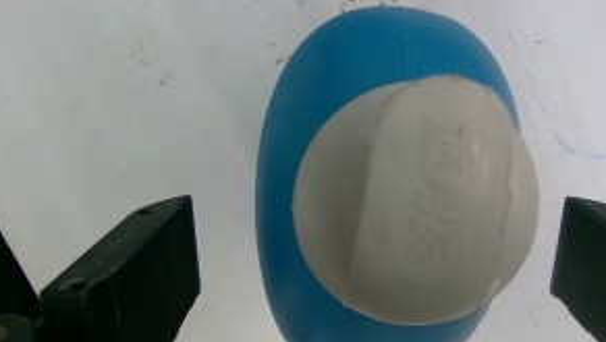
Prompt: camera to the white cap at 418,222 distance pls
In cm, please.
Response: 5.1 centimeters

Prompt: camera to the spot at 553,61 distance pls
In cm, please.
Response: 23.4 centimeters

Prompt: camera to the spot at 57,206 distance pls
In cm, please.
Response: 25.8 centimeters

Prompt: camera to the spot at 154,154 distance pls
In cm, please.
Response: 25.2 centimeters

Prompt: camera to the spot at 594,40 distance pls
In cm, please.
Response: 23.2 centimeters

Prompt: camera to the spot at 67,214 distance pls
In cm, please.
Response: 25.8 centimeters

